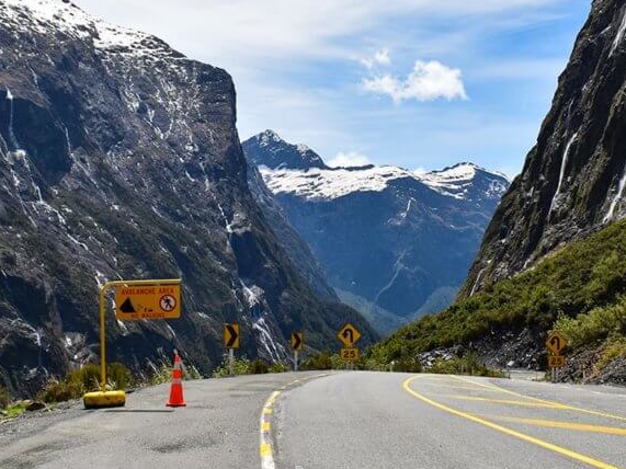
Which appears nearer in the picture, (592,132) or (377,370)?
(377,370)

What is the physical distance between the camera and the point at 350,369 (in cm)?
3752

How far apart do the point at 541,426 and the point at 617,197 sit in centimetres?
5409

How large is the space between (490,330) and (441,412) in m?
27.4

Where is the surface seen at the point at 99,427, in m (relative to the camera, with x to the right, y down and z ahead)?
(-3.30, 2.98, 13.17)

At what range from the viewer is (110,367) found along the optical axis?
24759mm

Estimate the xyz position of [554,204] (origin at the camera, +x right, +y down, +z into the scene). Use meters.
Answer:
(20.73, -2.60, 71.81)

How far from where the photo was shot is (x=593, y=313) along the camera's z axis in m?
31.0

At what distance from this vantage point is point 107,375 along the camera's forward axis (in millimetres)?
23362

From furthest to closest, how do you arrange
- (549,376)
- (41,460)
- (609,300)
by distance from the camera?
(609,300)
(549,376)
(41,460)

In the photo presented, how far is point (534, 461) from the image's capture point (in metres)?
8.74

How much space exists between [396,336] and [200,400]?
112 feet

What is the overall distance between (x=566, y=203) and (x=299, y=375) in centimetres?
4695

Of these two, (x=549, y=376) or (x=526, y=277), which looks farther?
(x=526, y=277)

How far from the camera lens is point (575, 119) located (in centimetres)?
7821

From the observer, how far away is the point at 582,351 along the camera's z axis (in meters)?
29.7

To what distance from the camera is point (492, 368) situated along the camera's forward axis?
121 ft

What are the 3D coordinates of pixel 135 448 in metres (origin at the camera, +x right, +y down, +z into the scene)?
(-2.23, 2.69, 10.73)

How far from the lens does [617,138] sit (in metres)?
66.8

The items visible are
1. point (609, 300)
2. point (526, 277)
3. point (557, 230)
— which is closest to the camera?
point (609, 300)

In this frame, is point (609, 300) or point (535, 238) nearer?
point (609, 300)

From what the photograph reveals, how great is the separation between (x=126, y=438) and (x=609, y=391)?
1260 cm

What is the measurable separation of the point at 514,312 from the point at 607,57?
146 feet
